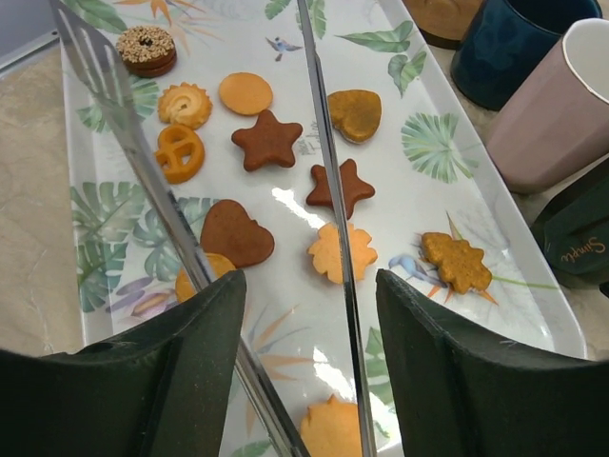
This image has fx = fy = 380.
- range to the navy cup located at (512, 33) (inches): 11.3
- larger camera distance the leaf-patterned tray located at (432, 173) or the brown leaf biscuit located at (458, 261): leaf-patterned tray
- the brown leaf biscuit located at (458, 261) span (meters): 0.056
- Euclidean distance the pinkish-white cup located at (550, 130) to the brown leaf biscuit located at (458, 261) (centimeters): 10.4
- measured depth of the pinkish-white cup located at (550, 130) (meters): 0.242
